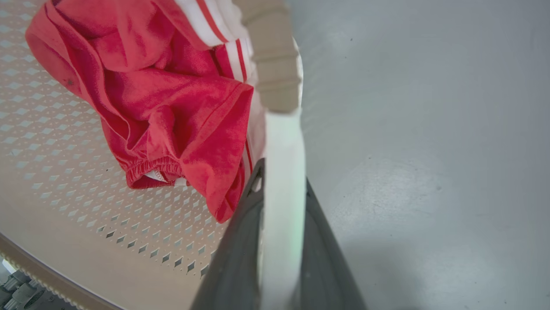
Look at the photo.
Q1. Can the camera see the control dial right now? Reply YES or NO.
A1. NO

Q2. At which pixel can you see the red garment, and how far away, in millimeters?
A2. (169, 97), 166 millimetres

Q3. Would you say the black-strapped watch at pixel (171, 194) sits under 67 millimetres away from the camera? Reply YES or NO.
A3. I can't answer that: there isn't a black-strapped watch in the photo.

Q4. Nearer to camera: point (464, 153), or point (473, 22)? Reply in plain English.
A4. Closer: point (473, 22)

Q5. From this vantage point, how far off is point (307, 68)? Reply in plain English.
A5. The camera is 189 millimetres from point (307, 68).

